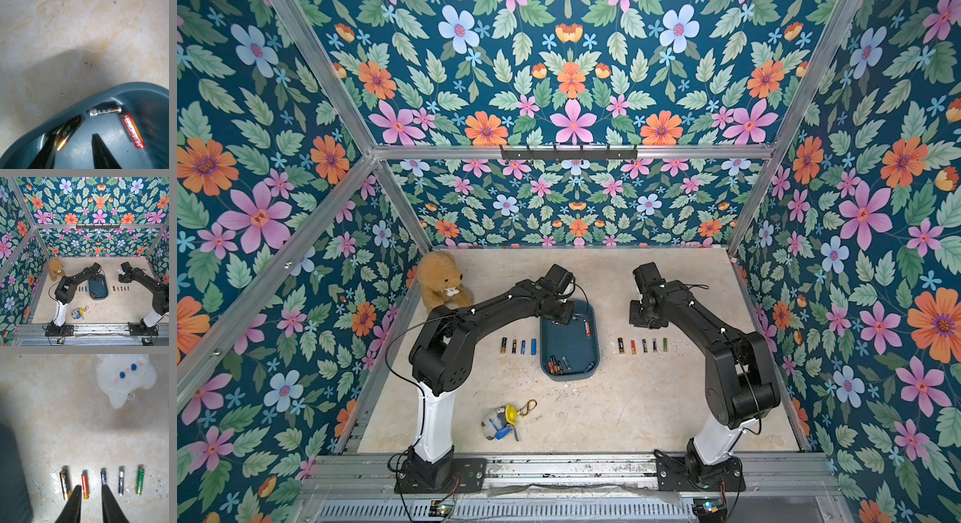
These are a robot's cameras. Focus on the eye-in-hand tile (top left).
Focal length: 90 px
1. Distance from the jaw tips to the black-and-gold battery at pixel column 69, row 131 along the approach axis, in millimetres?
17 mm.
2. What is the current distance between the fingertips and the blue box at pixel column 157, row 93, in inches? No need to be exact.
3 in.
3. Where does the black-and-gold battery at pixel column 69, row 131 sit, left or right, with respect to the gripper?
Left.
